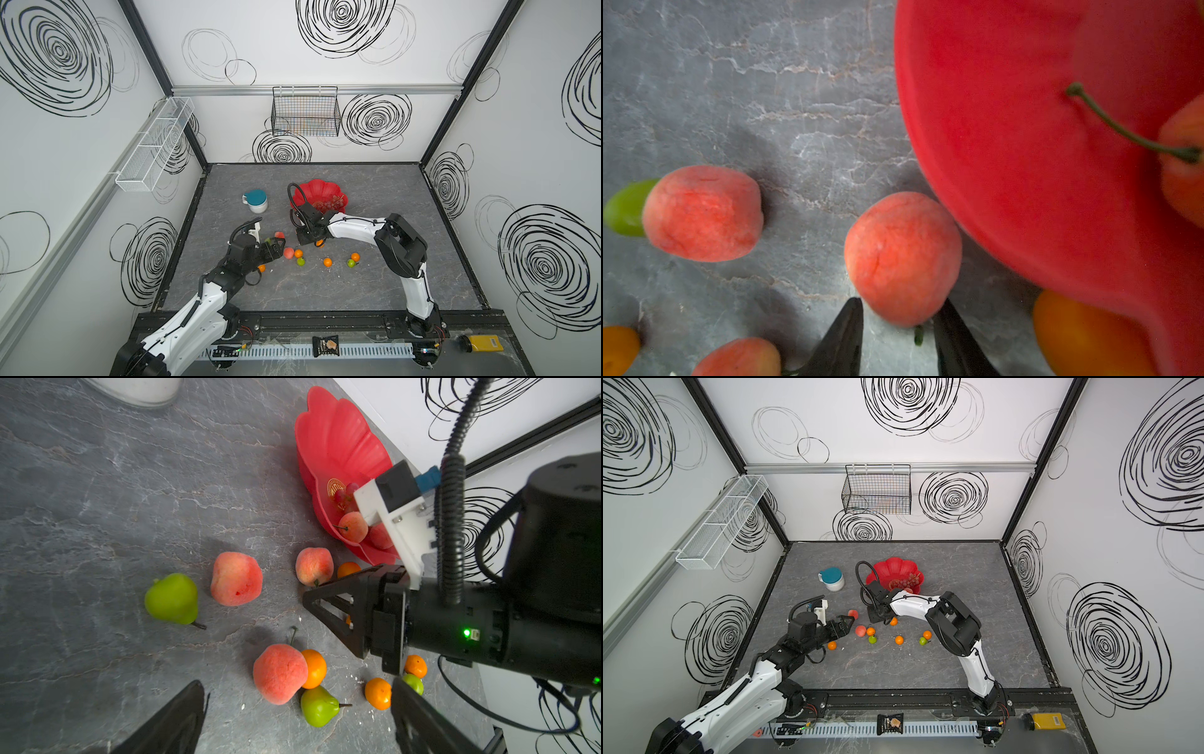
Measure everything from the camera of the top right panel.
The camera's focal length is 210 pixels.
[request] To aim at the bench peach at <902, 254>, where should the TCP go, across and up or down, in cm?
[reply] 0.2 right, then 4.5 up
